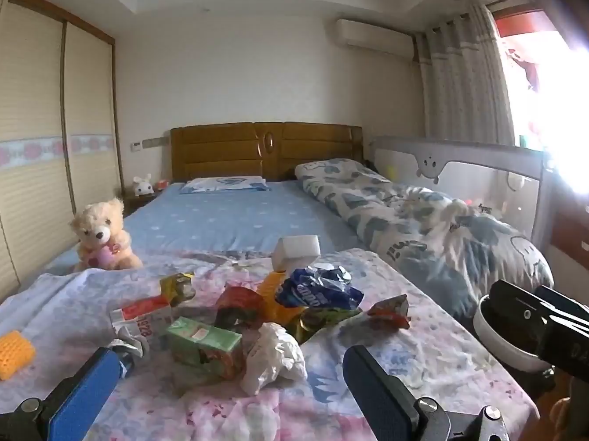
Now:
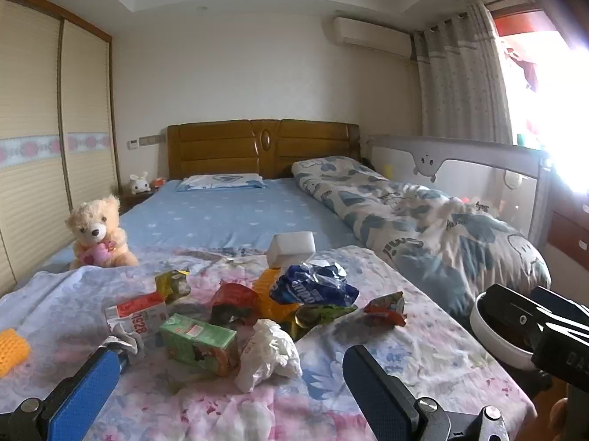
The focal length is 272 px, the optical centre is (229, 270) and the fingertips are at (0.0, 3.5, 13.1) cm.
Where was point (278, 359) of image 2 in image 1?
[283, 363]
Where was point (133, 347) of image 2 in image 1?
[139, 350]
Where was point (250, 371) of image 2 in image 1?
[255, 374]
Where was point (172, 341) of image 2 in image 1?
[178, 344]
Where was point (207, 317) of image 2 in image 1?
[212, 320]
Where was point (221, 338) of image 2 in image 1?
[227, 341]
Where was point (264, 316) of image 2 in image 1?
[269, 319]
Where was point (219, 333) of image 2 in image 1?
[225, 336]
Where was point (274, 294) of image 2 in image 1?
[279, 297]
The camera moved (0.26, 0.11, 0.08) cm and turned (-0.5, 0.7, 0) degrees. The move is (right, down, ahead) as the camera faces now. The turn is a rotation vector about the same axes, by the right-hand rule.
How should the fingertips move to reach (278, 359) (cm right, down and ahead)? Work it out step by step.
Same point in image 1: (283, 363)
Lens distortion: small
Corrected for the turn = (283, 363) rotated by (0.5, -0.7, 0) degrees = (279, 360)
Shift in x = 279 - 278 = 1 px, too small to triangulate
Estimated depth ≈ 24.8 cm
Right of the camera ≈ 4.7 cm
Down from the camera ≈ 8.6 cm
Offset = (right, down, depth) - fingertips = (4.7, 8.6, 24.8) - (0.0, 3.5, 13.1) = (4.7, 5.1, 11.7) cm
If I closed now, would that point be between the fingertips? no
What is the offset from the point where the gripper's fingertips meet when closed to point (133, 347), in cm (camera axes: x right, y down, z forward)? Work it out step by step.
Same point in image 1: (139, 350)
Lens distortion: small
Corrected for the turn = (139, 350) rotated by (0.5, -0.7, 0) degrees = (136, 348)
Shift in x = 136 - 133 = 3 px, too small to triangulate
Estimated depth ≈ 28.4 cm
Right of the camera ≈ -10.8 cm
Down from the camera ≈ 8.7 cm
Offset = (right, down, depth) - fingertips = (-10.8, 8.7, 28.4) - (0.0, 3.5, 13.1) = (-10.8, 5.2, 15.3) cm
If I closed now, would that point be between the fingertips? no
